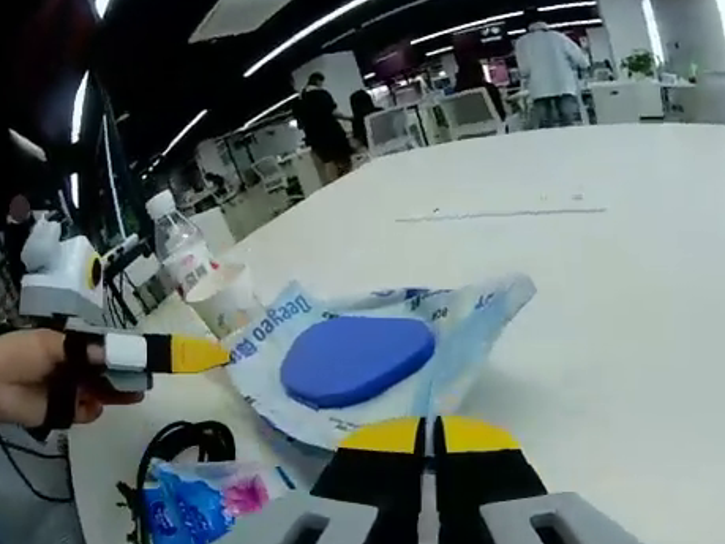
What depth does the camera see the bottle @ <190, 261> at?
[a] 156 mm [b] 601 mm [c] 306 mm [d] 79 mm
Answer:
[c]
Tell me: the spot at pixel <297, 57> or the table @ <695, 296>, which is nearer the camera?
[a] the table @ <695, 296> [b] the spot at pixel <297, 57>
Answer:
[a]
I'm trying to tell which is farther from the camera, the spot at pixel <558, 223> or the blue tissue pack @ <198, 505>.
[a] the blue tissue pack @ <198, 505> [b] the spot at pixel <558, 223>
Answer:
[b]
